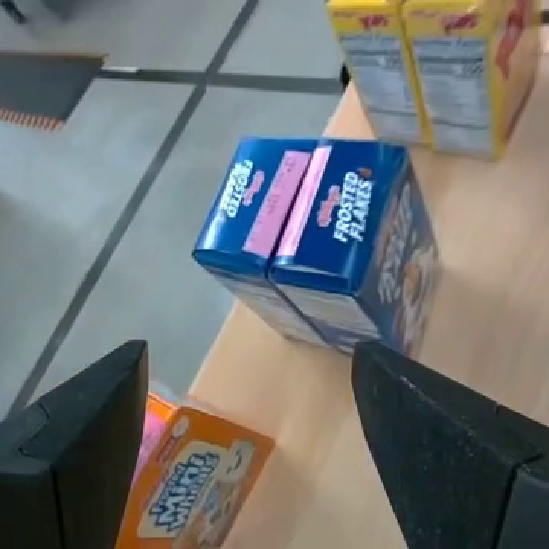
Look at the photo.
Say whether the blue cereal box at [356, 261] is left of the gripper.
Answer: no
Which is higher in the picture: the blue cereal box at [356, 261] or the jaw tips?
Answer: the blue cereal box at [356, 261]
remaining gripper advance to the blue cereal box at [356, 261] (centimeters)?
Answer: 8.7 cm
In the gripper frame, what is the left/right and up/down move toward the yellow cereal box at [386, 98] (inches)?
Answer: right by 3.9 in; up by 2.2 in
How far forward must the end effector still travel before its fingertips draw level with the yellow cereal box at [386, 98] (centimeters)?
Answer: 23.3 cm
